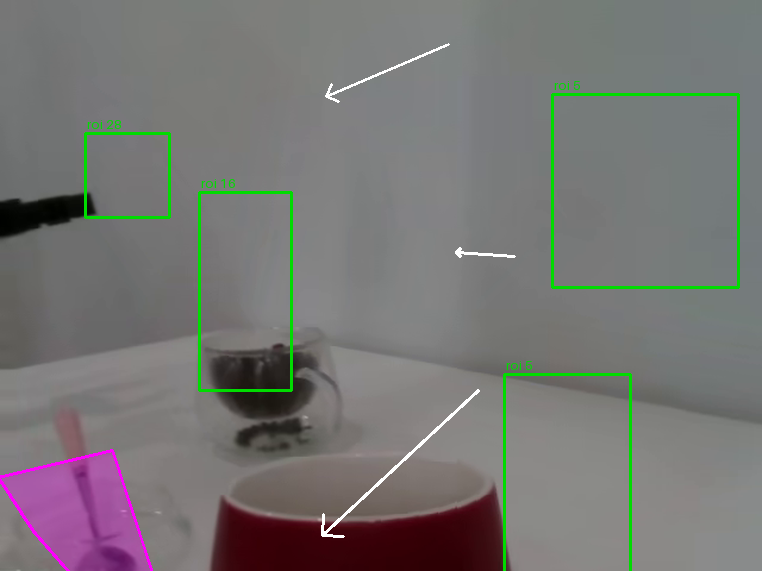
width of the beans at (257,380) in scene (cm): 5.6
